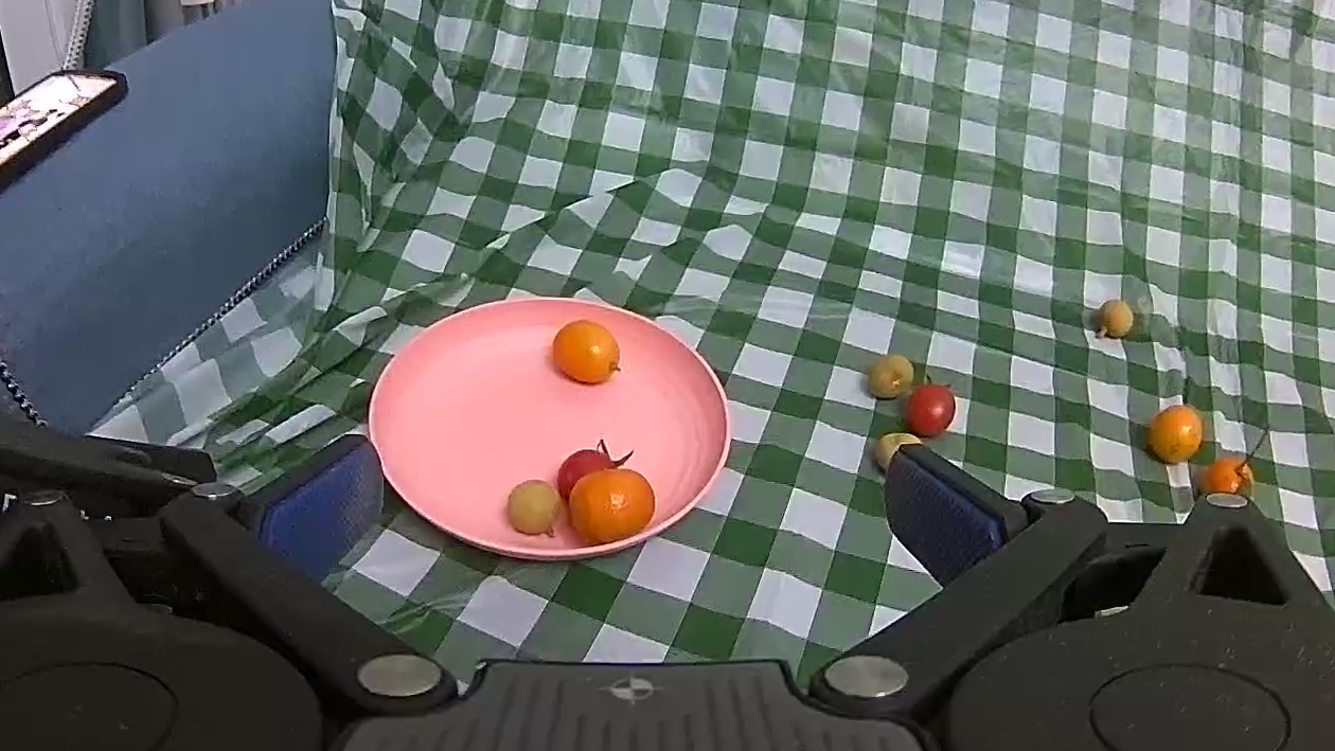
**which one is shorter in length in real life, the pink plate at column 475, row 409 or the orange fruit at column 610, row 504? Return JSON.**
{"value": "orange fruit"}

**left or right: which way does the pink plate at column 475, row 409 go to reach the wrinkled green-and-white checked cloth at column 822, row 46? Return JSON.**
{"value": "right"}

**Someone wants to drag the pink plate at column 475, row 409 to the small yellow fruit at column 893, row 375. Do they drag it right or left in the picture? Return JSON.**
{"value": "right"}

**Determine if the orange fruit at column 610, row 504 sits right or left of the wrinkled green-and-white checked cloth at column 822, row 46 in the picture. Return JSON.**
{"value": "left"}

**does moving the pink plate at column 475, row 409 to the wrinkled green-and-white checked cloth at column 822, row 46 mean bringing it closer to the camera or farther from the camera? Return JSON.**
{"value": "farther"}

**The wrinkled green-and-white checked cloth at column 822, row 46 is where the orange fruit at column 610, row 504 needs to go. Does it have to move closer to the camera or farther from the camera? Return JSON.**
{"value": "farther"}

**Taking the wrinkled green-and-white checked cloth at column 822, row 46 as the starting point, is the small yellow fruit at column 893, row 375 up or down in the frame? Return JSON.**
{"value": "down"}

